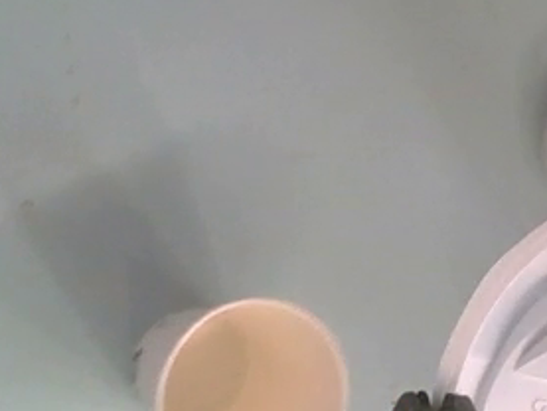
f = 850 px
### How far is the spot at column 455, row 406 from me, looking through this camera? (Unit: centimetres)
12.7 cm

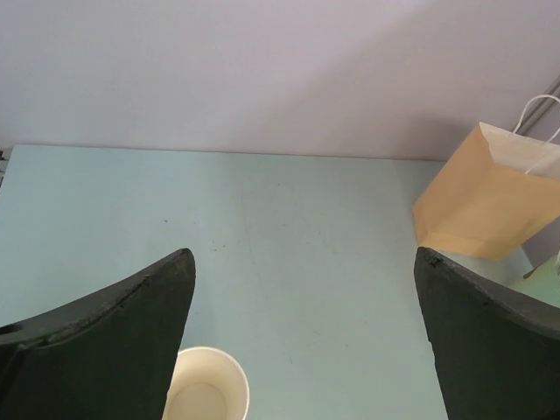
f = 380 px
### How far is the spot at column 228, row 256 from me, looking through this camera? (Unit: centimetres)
70.7 cm

